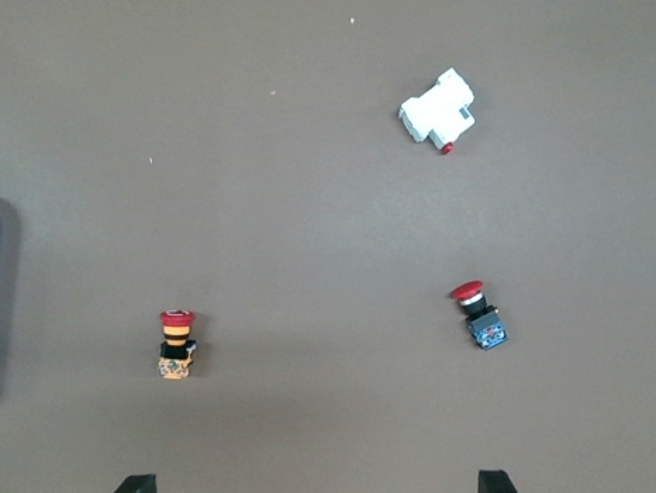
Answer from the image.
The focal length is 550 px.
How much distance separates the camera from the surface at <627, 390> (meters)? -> 0.651 m.
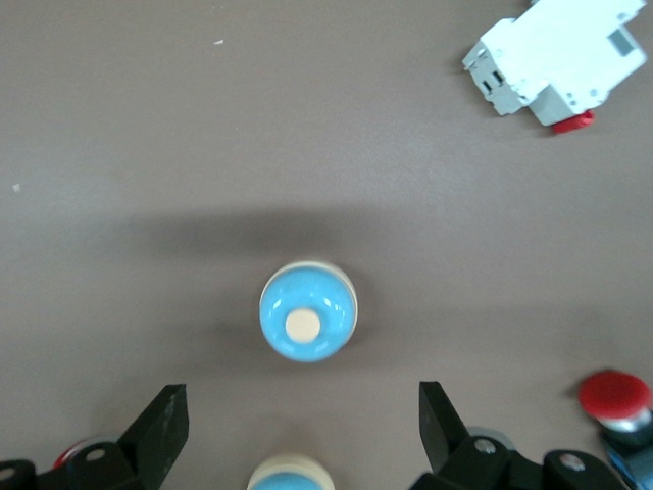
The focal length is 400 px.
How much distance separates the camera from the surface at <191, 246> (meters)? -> 0.263 m.
